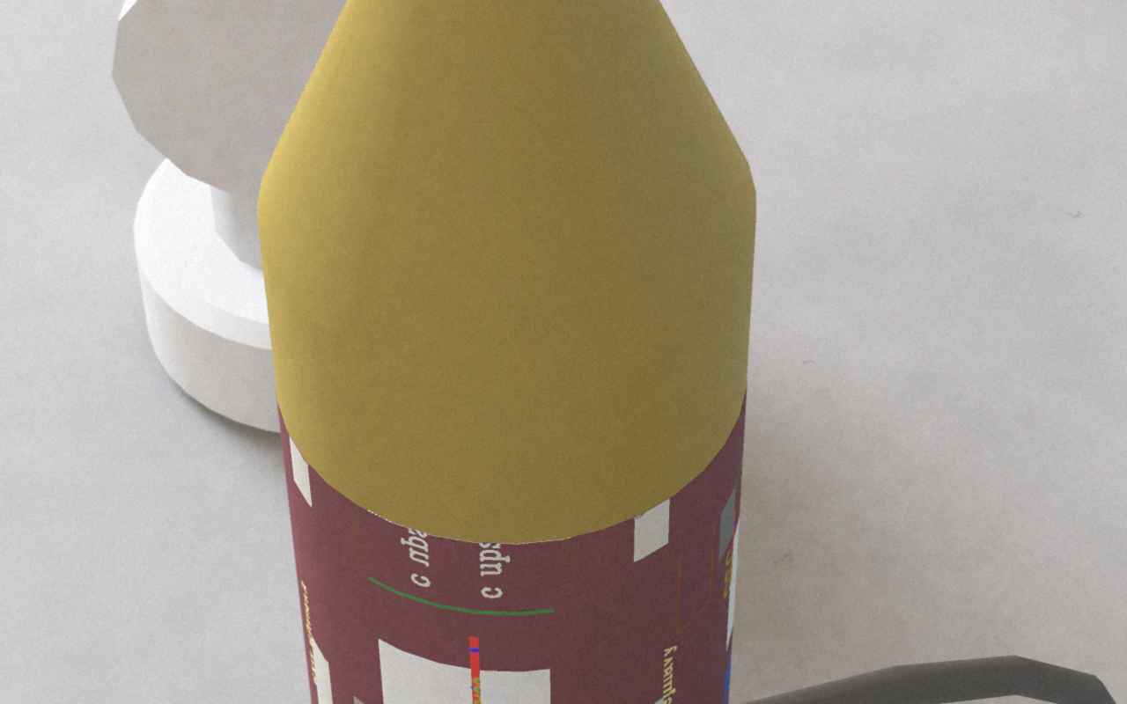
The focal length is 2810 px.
Estimate, in the real 3D scene, the distance from pixel [186, 128] to pixel [289, 555]. Answer in mm. Roughly is fine. Write numbers in words. Ninety-nine millimetres
How far is pixel [554, 87] from me, looking through this camera (mm)? Roughly is fine. Write numbers in words. Three hundred eighty-seven millimetres
i need the depth for pixel [245, 423]
Answer in mm. Roughly is fine. Write numbers in words. Six hundred forty-five millimetres
Looking at this photo, what's the depth of pixel [289, 555] (mm)? Roughly is fine. Write numbers in words. Six hundred twenty-three millimetres
Say which is nearer to the lens: pixel [623, 19] or pixel [186, 128]. Pixel [623, 19]
Who's farther from the camera here, pixel [205, 263] or pixel [329, 570]? Pixel [205, 263]
distance pixel [329, 570] and pixel [205, 263]
Answer in mm. Roughly is fine. Write numbers in words. One hundred ninety-eight millimetres
